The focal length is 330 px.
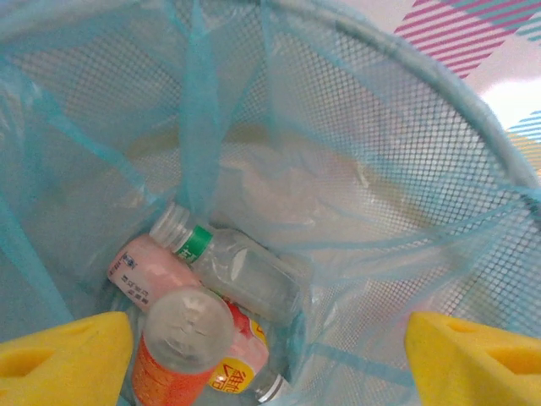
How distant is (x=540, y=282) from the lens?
15.0 cm

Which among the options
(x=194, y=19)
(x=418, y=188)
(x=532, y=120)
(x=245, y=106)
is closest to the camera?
(x=194, y=19)

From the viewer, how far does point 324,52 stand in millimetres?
175

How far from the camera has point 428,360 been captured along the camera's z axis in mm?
82

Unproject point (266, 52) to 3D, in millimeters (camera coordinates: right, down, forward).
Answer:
(1, -82, 179)

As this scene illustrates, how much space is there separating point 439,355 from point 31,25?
16.6 centimetres

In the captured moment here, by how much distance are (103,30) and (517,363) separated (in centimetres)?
17.5

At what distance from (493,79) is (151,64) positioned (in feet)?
1.035

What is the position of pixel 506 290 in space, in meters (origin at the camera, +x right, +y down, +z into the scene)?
(0.118, 0.042, 0.161)

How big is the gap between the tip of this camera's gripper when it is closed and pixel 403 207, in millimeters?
140

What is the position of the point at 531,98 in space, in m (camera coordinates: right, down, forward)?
(0.261, -0.104, 0.323)

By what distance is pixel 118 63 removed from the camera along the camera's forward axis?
15.3cm

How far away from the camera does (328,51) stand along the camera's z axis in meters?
0.175

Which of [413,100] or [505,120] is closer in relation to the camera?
[413,100]

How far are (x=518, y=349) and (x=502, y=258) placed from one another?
111mm

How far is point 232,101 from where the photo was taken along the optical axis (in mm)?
210

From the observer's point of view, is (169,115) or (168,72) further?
(169,115)

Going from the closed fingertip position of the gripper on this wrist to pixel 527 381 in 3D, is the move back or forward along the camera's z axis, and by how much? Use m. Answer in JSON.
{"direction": "back", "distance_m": 0.034}

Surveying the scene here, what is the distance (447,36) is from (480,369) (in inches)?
12.09

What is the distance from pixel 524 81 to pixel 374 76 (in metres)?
0.234

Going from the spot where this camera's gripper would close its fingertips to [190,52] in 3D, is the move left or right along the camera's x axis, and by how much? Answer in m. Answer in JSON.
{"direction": "left", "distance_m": 0.039}

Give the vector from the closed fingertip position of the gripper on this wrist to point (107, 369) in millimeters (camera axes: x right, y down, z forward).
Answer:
(-40, 5, -12)

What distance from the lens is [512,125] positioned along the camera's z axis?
357 mm

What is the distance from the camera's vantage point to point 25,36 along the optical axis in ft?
0.393

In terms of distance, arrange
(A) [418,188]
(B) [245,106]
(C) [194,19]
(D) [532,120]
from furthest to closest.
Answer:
(D) [532,120] → (B) [245,106] → (A) [418,188] → (C) [194,19]

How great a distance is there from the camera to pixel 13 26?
0.378 feet

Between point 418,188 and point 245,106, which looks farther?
point 245,106
